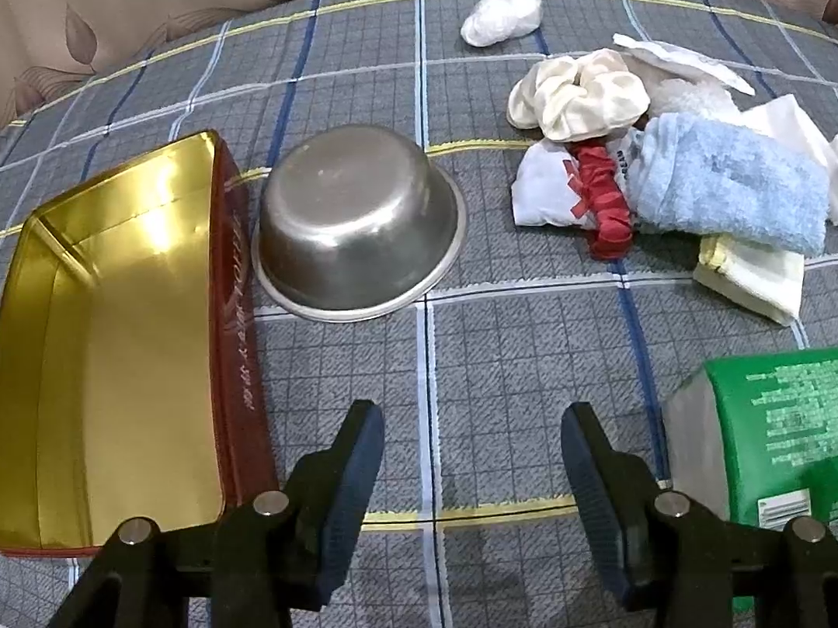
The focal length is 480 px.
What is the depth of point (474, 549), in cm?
17.4
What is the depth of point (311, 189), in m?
0.229
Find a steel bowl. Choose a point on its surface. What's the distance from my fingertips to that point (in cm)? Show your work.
Where the fingertips would meet: pixel (469, 406), depth: about 13.1 cm
Steel bowl: pixel (359, 222), depth: about 22.0 cm
Ahead = object depth - fingertip depth = 22.0 - 13.1 = 8.9 cm
Right of the fingertips: about -5.2 cm
Down from the fingertips: about -6.3 cm
Straight-line distance = sqrt(ahead^2 + right^2 + down^2) = sqrt(8.9^2 + (-5.2)^2 + (-6.3)^2) = 12.1 cm
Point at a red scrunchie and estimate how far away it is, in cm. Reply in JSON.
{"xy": [610, 243], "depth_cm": 23.4}
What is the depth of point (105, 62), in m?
0.409
